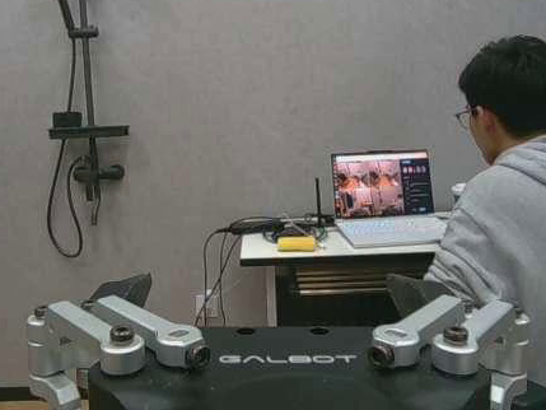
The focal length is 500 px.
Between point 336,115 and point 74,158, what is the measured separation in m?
0.99

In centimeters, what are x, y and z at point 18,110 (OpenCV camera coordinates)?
(-95.1, -35.4, 178.8)

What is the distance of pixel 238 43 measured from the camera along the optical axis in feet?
5.78

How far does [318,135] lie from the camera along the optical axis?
1.83m

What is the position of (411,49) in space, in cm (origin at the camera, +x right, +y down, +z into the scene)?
(49.9, -56.3, 177.9)

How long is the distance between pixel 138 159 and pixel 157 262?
403 mm

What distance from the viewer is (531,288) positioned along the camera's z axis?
2.667 ft

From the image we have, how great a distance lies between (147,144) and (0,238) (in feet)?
2.26

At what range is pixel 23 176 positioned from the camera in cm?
183.6

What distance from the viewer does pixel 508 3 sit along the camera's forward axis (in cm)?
175.3

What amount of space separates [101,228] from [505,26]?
165.8cm

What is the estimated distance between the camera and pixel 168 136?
182.1 centimetres

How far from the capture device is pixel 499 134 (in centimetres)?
94.9

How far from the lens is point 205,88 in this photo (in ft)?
5.87

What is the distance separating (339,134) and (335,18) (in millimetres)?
416

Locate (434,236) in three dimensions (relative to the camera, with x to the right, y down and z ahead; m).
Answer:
(0.474, 0.089, 1.498)

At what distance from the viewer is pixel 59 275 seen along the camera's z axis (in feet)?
6.28

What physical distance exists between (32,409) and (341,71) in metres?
1.74
